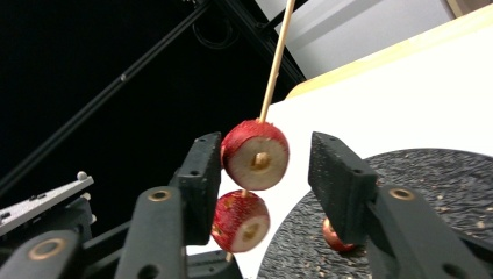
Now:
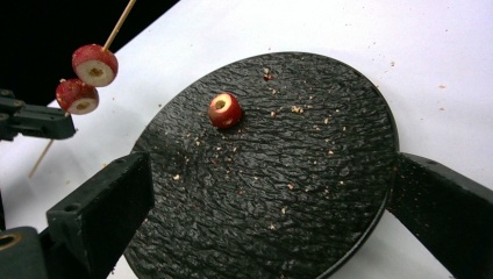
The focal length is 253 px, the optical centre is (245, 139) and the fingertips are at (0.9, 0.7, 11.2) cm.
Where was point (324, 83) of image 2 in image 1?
[450, 177]
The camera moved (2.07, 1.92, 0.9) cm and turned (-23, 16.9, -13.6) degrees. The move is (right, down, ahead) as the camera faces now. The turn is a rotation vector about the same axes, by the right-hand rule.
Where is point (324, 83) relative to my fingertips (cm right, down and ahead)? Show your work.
Same point in image 1: (450, 177)
Lens distortion: small
Corrected for the turn = (450, 177) rotated by (23, -16.9, 13.6) degrees = (346, 108)
Disparity in y = 108 - 83 = 25 px
Pixels from centre = 108 - 139 = -31 px
Depth = (focal length * move down - pixels from centre * move ahead) / disparity = (253 * 1.92 - (-31) * 0.9) / 25 = (485.76 - (-27.9)) / 25 = 513.66 / 25 = 20.5 cm
Right of the camera = (x - centre x) * depth / focal length = (324 - 245) * 20.5 / 253 = 6.4 cm
Down from the camera = (y - centre y) * depth / focal length = (83 - 139) * 20.5 / 253 = -4.5 cm
Offset = (right, down, depth) - fingertips = (6.4, -4.5, 20.5) - (0.9, 0.7, 11.2) = (5.5, -5.2, 9.3) cm
Between the fingers? no
